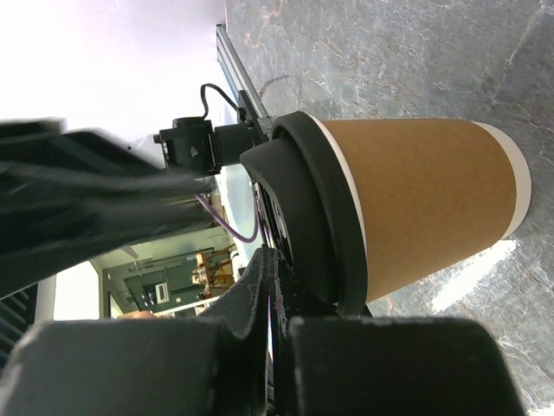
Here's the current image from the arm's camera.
Input: how far the surface at (61,233) from the surface at (498,185)
Output: roughly 7.1in
Input: From the camera, how far is the surface at (343,28)?
Output: roughly 10.0in
Input: If I'm looking through this camera, how far away is the surface at (62,251)?
Output: roughly 5.7in
Input: Please give distance of the surface at (62,251) from the surface at (343,28).
Output: roughly 9.4in
Input: What depth would a depth sensor at the camera report for the surface at (151,231)?
Output: roughly 6.3in
Input: What's the camera depth reading for the surface at (61,233)?
Output: roughly 5.7in
Input: Estimate the camera's range to the surface at (498,185).
Output: roughly 5.2in
